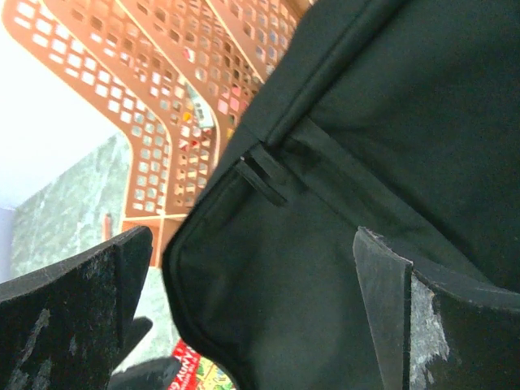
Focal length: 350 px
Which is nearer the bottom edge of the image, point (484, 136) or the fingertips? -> the fingertips
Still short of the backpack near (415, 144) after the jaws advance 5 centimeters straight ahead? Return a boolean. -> true
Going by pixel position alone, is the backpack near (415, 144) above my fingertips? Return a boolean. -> true
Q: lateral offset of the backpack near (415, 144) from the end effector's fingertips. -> right 11.0 centimeters
